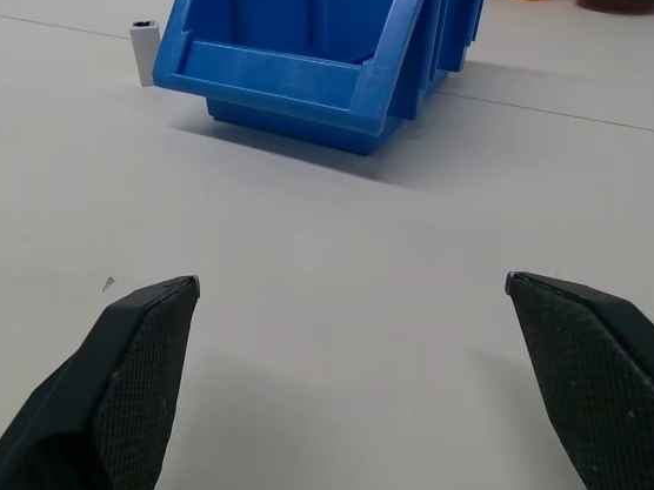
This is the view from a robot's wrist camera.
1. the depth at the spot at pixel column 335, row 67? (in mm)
Around 195 millimetres.
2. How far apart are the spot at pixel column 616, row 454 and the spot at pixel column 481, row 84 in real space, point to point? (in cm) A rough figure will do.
It's about 29 centimetres.
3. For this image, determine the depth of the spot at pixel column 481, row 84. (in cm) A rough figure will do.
Approximately 31 centimetres.
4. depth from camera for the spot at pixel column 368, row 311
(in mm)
Depth: 142 millimetres.
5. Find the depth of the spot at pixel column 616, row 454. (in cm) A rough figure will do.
Close to 7 centimetres.
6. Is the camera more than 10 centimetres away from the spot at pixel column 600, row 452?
no
